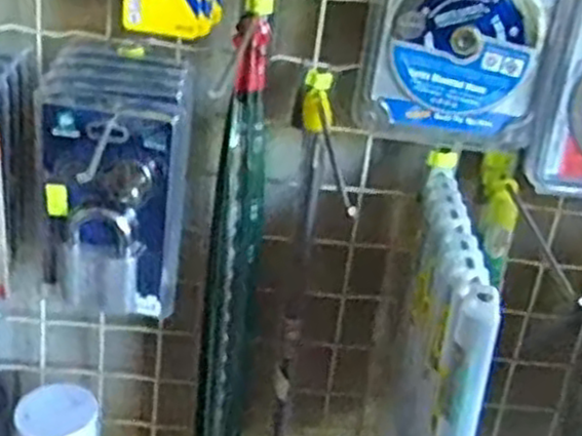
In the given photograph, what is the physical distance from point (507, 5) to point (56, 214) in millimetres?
332

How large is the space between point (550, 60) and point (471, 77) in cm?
5.7

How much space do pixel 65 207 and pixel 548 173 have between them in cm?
34.4

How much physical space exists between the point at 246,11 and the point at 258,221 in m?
0.15

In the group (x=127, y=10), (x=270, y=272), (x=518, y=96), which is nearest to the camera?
(x=127, y=10)

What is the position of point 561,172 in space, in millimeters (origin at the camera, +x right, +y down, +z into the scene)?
(203, -34, 576)

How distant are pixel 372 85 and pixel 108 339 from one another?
13.23 inches

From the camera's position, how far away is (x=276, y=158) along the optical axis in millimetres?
622

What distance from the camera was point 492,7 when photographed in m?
0.52

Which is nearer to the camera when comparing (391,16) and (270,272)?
(391,16)

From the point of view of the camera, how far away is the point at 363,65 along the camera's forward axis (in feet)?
1.80

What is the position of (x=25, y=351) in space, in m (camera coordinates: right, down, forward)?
(-0.240, 0.119, 0.729)

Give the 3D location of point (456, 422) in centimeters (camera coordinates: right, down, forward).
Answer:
(9.7, 11.9, 46.6)

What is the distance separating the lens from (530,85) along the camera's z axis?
547 mm

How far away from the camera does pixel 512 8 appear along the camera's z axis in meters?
0.52

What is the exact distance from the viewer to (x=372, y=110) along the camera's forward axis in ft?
1.84

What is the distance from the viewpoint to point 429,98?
1.811 feet

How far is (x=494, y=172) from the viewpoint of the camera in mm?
600

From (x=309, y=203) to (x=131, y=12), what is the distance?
19.7 centimetres

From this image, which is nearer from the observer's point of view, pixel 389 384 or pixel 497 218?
pixel 497 218

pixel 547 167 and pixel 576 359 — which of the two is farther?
pixel 576 359

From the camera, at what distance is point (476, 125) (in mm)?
563

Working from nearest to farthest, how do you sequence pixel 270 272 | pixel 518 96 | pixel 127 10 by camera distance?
pixel 127 10
pixel 518 96
pixel 270 272
